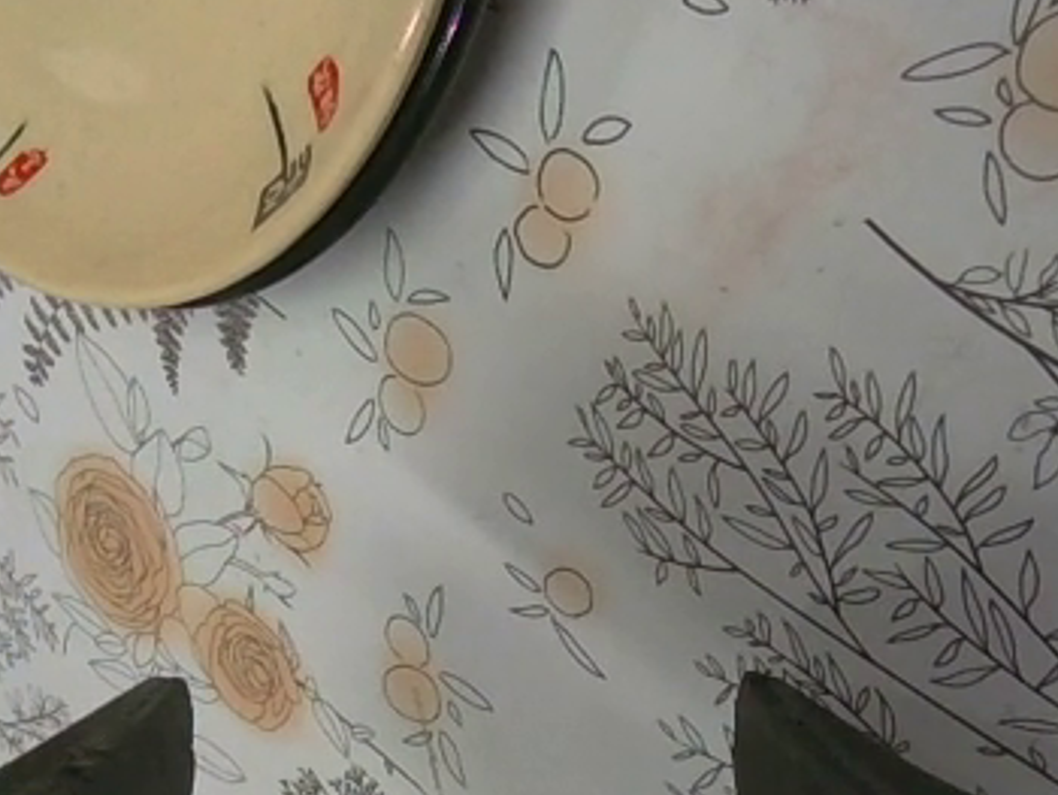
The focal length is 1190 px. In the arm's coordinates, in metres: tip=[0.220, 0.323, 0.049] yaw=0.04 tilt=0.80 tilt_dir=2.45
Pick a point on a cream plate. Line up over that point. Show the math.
Cream plate: at (125, 37)
Where the gripper would land: (608, 613)
Error right in the picture: about -0.083 m
Error up in the picture: about 0.079 m
Picture right, in the arm's axes = (cos(yaw), sin(yaw)) = (cos(0.04), sin(0.04)) = (0.999, 0.040)
Picture up, in the arm's axes = (-sin(yaw), cos(yaw)) = (-0.040, 0.999)
Move = error right * picture right + error up * picture up = -0.083 * (0.999, 0.040) + 0.079 * (-0.040, 0.999) = (-0.086, 0.076) m
Target = tip + move = (0.220, 0.323) + (-0.086, 0.076) = (0.134, 0.399) m
Distance to move = sqrt((-0.086)^2 + 0.076^2) = 0.115 m
Already lined up (within 0.02 m)? 0.115 >= 0.02, so no
